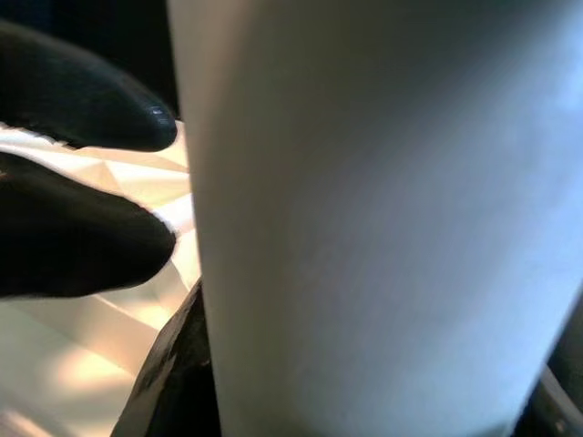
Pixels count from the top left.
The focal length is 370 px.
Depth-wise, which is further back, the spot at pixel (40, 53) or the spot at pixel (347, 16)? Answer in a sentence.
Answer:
That would be the spot at pixel (40, 53).
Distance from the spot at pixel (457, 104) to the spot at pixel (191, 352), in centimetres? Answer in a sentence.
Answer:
They're about 5.8 cm apart.
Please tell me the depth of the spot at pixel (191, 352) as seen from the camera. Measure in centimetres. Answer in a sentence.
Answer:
That's 6.6 cm.
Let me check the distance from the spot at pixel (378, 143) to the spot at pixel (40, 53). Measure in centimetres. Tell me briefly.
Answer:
Somewhere around 9.1 cm.
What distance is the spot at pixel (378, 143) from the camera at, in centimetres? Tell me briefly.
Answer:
Somewhere near 4.6 cm.
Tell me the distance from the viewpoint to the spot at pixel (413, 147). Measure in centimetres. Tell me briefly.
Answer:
Maybe 4.7 cm.
